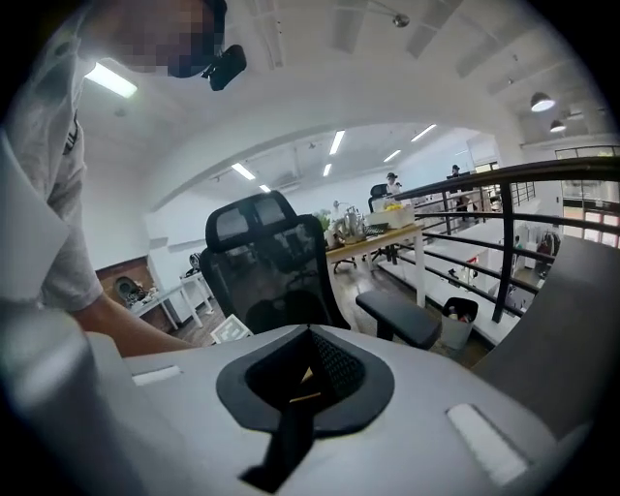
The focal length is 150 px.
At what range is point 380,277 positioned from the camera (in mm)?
1892

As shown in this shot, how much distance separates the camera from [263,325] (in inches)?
21.52

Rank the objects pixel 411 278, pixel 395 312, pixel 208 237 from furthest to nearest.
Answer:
pixel 411 278 → pixel 208 237 → pixel 395 312

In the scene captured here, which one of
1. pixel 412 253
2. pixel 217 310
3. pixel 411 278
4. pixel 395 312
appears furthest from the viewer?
pixel 217 310

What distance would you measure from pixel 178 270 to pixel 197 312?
922 millimetres

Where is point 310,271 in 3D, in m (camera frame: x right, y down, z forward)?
(-0.003, 0.084, 0.578)

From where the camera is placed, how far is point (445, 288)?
41.71 inches

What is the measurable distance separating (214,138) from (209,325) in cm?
274.8

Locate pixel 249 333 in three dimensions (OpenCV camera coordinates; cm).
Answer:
(-11.7, 15.8, 24.5)

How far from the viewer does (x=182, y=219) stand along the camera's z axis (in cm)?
264.2

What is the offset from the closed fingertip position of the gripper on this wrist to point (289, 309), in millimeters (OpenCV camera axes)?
(-82, 184, 456)

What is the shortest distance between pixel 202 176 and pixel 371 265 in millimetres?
2894

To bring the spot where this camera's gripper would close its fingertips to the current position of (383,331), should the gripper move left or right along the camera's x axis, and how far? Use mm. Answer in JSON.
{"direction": "right", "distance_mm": 207}

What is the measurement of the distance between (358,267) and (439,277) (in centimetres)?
131.9

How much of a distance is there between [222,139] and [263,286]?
215.5 centimetres

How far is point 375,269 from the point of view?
2144 millimetres

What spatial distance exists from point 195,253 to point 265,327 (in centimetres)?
311.6

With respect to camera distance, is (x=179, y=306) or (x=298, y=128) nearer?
(x=298, y=128)

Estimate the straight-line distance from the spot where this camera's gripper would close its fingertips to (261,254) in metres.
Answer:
0.492

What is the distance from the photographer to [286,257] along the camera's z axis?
0.570 metres

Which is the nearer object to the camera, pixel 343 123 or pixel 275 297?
pixel 275 297

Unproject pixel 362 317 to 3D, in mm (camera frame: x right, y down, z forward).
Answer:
(501, 650, 1316)

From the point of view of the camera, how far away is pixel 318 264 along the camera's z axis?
1.906 ft

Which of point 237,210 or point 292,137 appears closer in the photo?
point 237,210

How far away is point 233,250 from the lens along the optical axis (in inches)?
21.28

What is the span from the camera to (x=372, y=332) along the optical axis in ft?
3.570

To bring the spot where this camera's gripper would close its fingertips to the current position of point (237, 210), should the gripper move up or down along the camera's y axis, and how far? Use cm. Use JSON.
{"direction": "up", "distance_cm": 21.1}
